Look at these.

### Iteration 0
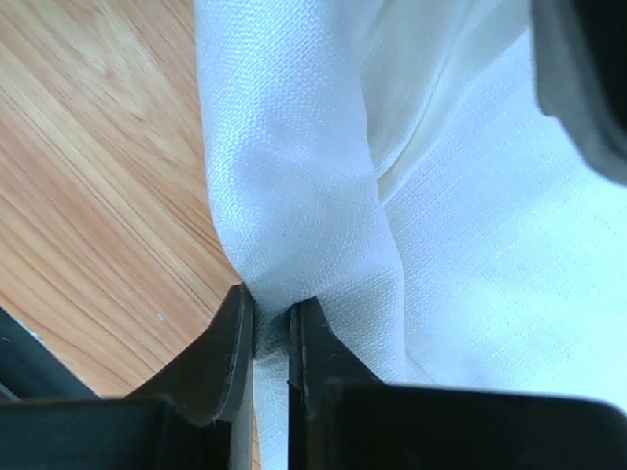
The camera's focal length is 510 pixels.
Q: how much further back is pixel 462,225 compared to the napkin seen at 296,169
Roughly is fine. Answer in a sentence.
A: Behind the napkin seen at 296,169, at a greater camera distance, sits pixel 462,225, by 4 cm.
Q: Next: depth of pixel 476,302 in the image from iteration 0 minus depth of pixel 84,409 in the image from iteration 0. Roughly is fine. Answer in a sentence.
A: Pixel 476,302 in the image from iteration 0 sits deeper in the scene than pixel 84,409 in the image from iteration 0, by 14 cm.
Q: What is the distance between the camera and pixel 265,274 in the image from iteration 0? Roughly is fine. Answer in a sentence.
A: Along the camera's viewing axis, pixel 265,274 in the image from iteration 0 is 12 cm out.

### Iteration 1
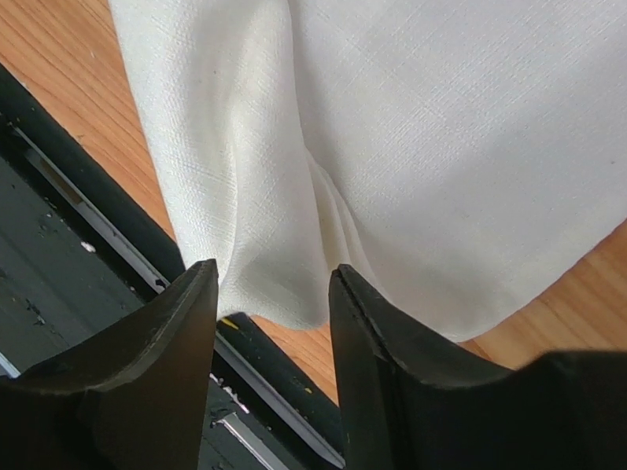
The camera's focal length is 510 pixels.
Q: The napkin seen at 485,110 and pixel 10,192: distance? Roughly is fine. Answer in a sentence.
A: Pixel 10,192 lies at a distance from the napkin seen at 485,110 of about 22 cm.
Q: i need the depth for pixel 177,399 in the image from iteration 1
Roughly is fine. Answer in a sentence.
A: Pixel 177,399 in the image from iteration 1 is at a depth of 9 cm.
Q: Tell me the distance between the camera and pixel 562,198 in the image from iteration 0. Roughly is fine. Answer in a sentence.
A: Pixel 562,198 in the image from iteration 0 has a depth from the camera of 15 cm.

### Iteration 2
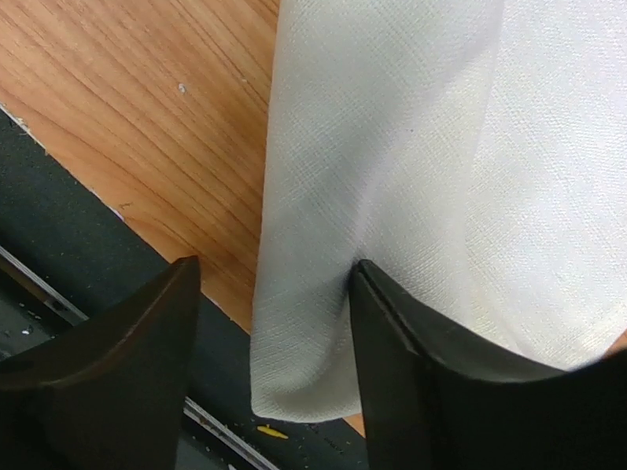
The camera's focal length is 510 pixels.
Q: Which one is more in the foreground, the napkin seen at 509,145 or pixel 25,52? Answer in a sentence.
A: Of the napkin seen at 509,145 and pixel 25,52, the one in front from the camera's view is pixel 25,52.
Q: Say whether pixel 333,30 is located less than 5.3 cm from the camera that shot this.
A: No.

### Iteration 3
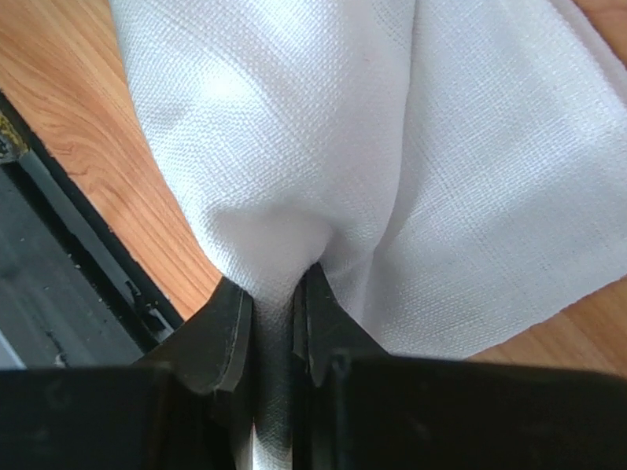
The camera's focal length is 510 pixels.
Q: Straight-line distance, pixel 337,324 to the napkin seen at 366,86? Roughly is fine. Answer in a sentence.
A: A string stretched from pixel 337,324 to the napkin seen at 366,86 would measure 5 cm.
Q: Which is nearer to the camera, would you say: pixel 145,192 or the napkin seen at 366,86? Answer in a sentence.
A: Weighing pixel 145,192 against the napkin seen at 366,86 for camera distance, the nearer is the napkin seen at 366,86.
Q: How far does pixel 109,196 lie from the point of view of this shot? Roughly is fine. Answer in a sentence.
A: Pixel 109,196 sits 21 cm from the camera.
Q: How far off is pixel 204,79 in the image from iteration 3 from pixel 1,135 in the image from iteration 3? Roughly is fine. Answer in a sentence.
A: The distance separating pixel 1,135 in the image from iteration 3 and pixel 204,79 in the image from iteration 3 is roughly 4 cm.

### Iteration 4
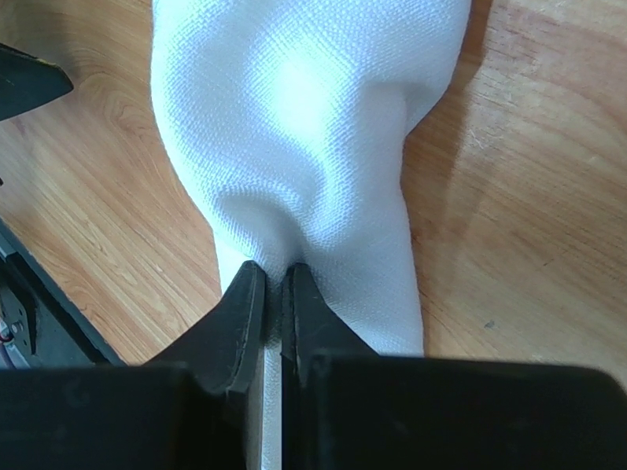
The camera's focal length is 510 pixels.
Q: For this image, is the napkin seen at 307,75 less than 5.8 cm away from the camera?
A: No.
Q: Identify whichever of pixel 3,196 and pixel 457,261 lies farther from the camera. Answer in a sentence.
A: For pixel 3,196 versus pixel 457,261, the deeper object is pixel 3,196.
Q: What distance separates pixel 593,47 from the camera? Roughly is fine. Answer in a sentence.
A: In camera coordinates, pixel 593,47 has a depth of 10 cm.
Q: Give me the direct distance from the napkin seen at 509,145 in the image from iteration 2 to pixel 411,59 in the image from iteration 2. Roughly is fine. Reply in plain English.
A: Straight-line distance, the napkin seen at 509,145 in the image from iteration 2 to pixel 411,59 in the image from iteration 2: 5 cm.
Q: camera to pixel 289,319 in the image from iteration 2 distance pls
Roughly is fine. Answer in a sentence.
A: The z-distance from the camera to pixel 289,319 in the image from iteration 2 is 15 cm.
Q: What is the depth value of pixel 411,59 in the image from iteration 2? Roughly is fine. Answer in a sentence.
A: The distance between the camera and pixel 411,59 in the image from iteration 2 comes out to 13 cm.
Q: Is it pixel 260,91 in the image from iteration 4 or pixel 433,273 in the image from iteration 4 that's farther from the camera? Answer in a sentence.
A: Comparing pixel 260,91 in the image from iteration 4 with pixel 433,273 in the image from iteration 4, the object at greater depth is pixel 433,273 in the image from iteration 4.
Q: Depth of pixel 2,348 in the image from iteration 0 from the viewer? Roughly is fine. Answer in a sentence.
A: The photo places pixel 2,348 in the image from iteration 0 at a depth of 18 cm.
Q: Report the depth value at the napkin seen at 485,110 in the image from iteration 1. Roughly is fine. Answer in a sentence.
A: The napkin seen at 485,110 in the image from iteration 1 has a depth from the camera of 15 cm.
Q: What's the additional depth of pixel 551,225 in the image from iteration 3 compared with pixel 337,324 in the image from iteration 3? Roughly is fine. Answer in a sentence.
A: From the camera, pixel 551,225 in the image from iteration 3 is more distant than pixel 337,324 in the image from iteration 3 by 2 cm.
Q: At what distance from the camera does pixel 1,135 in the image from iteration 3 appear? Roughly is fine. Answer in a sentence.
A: The camera sees pixel 1,135 in the image from iteration 3 at a depth of 8 cm.
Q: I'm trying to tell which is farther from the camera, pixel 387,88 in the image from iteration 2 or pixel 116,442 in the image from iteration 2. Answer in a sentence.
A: Comparing pixel 387,88 in the image from iteration 2 with pixel 116,442 in the image from iteration 2, the object at greater depth is pixel 387,88 in the image from iteration 2.
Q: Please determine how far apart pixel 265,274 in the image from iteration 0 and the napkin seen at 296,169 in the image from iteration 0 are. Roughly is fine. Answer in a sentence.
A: The Euclidean distance from pixel 265,274 in the image from iteration 0 to the napkin seen at 296,169 in the image from iteration 0 measures 3 cm.
